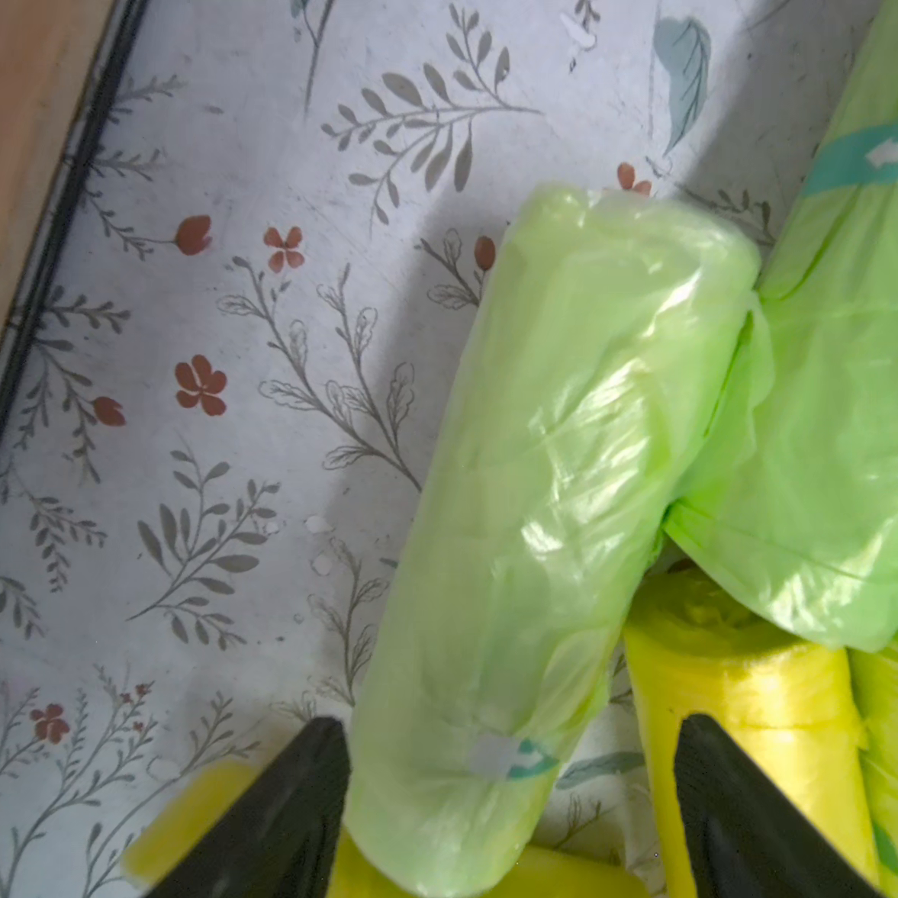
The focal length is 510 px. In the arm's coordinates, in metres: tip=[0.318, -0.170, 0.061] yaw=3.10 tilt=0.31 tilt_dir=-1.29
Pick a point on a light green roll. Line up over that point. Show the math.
Light green roll: at (541, 475)
Spot straight below the gripper: (528, 715)
Offset right in the image ~ 0.002 m
Offset up in the image ~ 0.046 m
Image right, in the arm's axes = (cos(yaw), sin(yaw)) = (cos(3.10), sin(3.10)) = (-0.999, 0.042)
Image up, in the arm's axes = (-sin(yaw), cos(yaw)) = (-0.042, -0.999)
Move = offset right * image right + offset up * image up = 0.002 * (-0.999, 0.042) + 0.046 * (-0.042, -0.999) = (-0.004, -0.046) m
New position = tip + move = (0.318, -0.170) + (-0.004, -0.046) = (0.314, -0.216) m
Distance to move = sqrt((-0.004)**2 + (-0.046)**2) = 0.046 m
Lined up before moving (within 0.02 m)? 0.046 >= 0.02, so no
